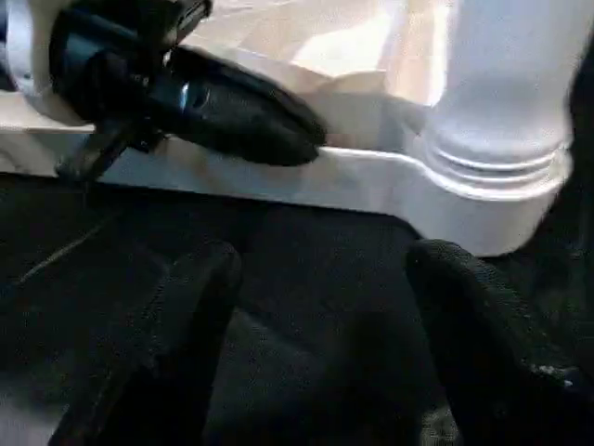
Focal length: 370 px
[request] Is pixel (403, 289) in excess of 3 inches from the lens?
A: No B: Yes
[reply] B
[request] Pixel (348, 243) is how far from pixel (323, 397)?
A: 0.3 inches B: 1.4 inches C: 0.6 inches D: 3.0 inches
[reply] D
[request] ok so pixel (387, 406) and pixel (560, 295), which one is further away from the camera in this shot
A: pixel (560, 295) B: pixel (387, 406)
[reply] A
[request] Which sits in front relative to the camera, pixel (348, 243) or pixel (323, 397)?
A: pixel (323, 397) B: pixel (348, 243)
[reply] A
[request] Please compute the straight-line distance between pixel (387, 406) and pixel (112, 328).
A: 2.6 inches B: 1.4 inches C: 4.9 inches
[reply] C
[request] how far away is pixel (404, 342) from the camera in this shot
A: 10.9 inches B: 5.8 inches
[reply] B
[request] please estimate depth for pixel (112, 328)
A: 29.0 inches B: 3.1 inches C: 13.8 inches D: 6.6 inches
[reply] D
